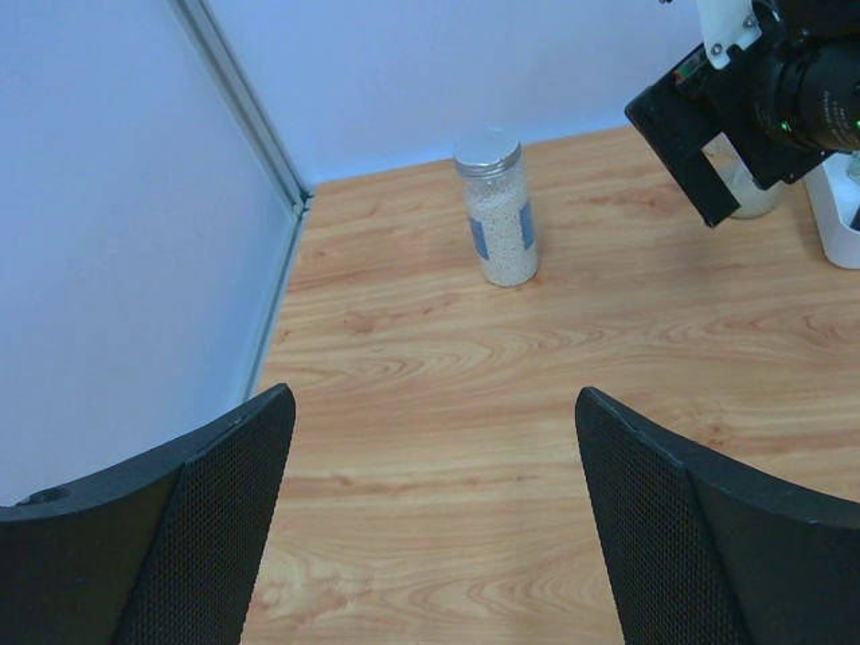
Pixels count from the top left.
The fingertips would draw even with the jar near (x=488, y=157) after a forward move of twelve inches.
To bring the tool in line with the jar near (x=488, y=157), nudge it right.
